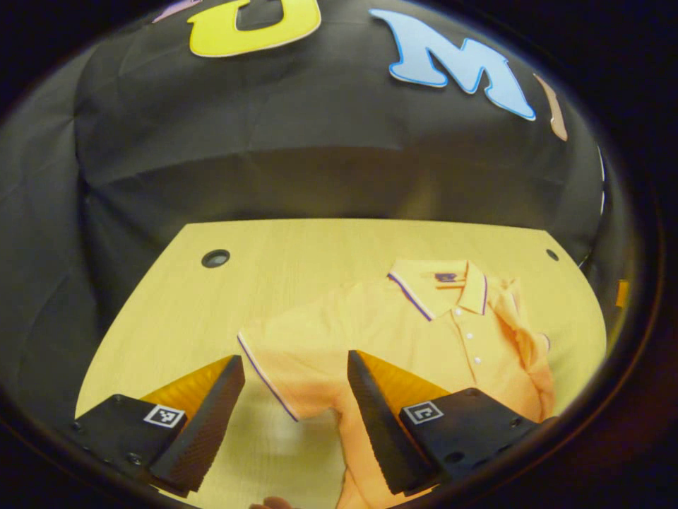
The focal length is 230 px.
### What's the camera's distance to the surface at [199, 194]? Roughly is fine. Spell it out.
Forty-three centimetres.

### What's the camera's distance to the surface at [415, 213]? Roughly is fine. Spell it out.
Fifty-two centimetres.

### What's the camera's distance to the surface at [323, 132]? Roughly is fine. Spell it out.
Thirty-nine centimetres.

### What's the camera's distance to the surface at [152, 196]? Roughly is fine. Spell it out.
Forty-two centimetres.

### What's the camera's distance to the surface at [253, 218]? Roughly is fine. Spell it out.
Forty-nine centimetres.

